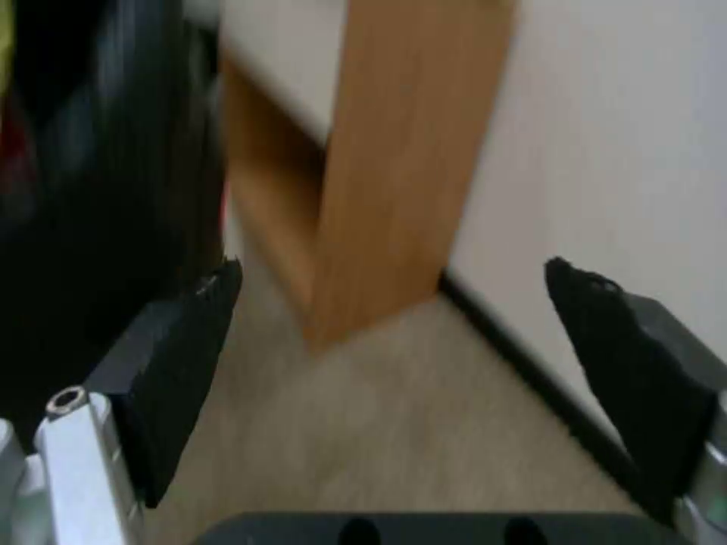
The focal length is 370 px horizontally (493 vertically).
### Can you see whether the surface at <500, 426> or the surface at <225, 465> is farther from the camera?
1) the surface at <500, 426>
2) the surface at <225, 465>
1

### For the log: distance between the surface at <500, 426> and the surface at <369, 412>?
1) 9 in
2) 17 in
1

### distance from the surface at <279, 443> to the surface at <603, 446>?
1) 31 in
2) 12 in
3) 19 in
3

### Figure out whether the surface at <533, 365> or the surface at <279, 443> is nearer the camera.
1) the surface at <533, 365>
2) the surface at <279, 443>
2

